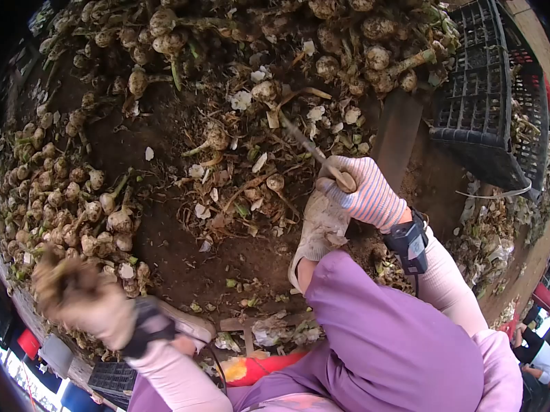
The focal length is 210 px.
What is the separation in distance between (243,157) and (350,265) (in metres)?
0.251

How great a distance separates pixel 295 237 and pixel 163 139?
13.82 inches

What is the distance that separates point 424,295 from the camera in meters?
0.225

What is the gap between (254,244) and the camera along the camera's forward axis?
0.446 meters

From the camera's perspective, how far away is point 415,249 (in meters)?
0.191

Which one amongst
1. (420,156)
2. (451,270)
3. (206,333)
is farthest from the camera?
(206,333)

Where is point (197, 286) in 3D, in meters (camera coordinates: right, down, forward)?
(-0.192, 0.196, 0.468)

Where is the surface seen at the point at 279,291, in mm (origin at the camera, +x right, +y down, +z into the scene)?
(10, 209, 485)

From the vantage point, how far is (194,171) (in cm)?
39.2

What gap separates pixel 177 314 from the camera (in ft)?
1.530

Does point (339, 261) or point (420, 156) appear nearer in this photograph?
point (339, 261)

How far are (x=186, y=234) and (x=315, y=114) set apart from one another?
1.182 feet

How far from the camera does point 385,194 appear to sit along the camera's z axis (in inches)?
9.09

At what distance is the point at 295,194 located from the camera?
414 millimetres

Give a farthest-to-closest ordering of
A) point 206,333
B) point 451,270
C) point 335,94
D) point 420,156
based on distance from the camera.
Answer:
point 206,333
point 420,156
point 335,94
point 451,270

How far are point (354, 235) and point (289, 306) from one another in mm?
252

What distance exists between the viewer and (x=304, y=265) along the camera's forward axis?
0.377 metres

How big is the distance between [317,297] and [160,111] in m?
0.448

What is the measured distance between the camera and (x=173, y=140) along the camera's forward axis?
379 mm

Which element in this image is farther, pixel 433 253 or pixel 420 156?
pixel 420 156

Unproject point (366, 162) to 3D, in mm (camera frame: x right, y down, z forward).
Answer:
(109, -53, 234)

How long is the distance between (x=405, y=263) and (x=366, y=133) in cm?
26.4

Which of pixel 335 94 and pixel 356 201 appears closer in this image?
pixel 356 201
